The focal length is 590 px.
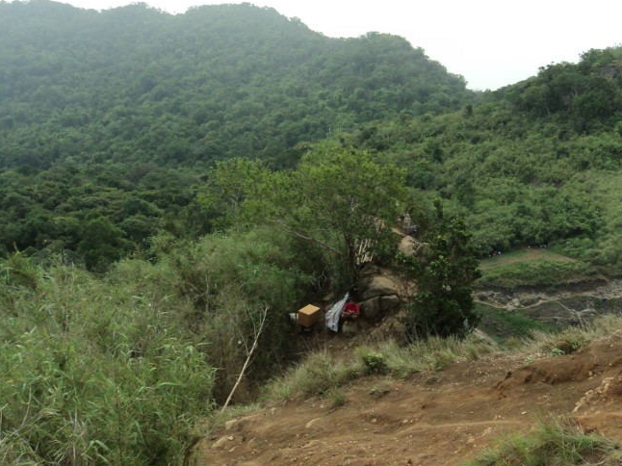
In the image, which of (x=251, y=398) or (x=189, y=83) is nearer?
(x=251, y=398)

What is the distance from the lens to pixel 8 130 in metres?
52.7

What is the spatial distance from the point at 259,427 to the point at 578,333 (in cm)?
451

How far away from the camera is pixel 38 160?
4639 cm

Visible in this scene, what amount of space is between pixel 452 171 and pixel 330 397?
24682 mm

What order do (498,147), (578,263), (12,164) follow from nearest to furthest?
(578,263) → (498,147) → (12,164)

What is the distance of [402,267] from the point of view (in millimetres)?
13416

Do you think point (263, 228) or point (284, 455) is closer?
point (284, 455)

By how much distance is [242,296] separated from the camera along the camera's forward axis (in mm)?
12927

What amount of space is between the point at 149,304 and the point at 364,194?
9.33 meters

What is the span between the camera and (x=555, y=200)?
25.8 metres

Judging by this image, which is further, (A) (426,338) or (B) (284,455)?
(A) (426,338)

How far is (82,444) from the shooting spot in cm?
350

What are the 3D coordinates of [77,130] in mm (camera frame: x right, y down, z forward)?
(-22288, -9925, 57884)

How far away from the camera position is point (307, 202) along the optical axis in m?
14.7

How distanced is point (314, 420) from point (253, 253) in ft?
21.1

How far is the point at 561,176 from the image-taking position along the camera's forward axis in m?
28.4

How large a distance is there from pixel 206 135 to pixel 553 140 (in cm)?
3482

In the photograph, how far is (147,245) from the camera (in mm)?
23997

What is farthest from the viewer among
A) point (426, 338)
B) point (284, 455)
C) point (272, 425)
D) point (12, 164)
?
point (12, 164)

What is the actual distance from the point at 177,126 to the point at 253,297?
49.2 metres

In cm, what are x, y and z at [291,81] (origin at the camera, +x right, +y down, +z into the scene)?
(-237, -1866, 7192)

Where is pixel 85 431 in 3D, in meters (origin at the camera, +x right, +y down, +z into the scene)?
(-1.26, 1.11, 3.51)
